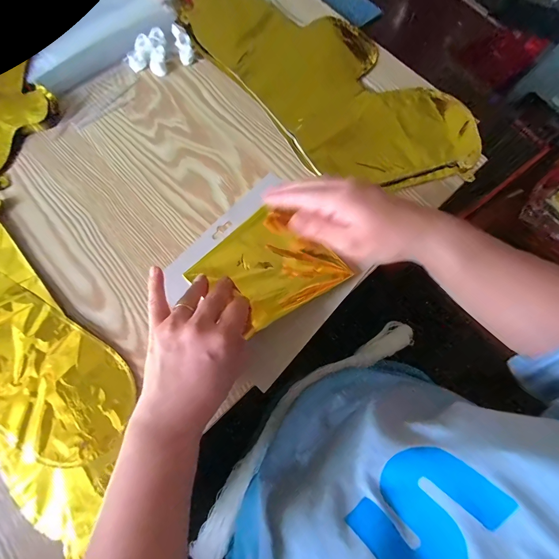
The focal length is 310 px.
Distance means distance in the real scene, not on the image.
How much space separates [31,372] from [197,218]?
8.69 inches

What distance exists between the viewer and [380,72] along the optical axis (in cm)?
42.8

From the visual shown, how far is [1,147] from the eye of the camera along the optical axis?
0.363 m

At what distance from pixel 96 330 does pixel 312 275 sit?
0.227m

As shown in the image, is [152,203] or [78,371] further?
[152,203]

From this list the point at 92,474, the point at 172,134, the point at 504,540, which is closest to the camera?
the point at 504,540

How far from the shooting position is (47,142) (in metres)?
0.370

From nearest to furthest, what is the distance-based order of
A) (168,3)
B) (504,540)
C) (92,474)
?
(504,540), (92,474), (168,3)

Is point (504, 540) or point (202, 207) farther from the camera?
point (202, 207)

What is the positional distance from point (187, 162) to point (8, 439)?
328 millimetres

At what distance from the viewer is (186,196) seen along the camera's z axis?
357 millimetres

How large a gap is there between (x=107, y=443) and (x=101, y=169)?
297 millimetres

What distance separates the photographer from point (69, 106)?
38.2cm

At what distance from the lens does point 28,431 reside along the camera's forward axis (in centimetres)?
27.6

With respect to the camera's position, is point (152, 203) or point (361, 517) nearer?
point (361, 517)

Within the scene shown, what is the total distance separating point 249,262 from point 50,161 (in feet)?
0.892

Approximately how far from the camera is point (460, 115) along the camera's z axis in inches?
15.58

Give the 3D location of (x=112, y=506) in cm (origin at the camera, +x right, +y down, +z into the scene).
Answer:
(-10.9, 14.9, 20.0)

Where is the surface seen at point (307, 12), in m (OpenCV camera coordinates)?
(0.041, -0.400, 0.458)

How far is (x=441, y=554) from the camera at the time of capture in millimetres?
154

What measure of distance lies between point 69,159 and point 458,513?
1.583ft

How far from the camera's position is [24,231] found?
33.5 cm

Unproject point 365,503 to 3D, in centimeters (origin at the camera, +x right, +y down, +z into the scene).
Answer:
(5.5, 14.3, 19.4)
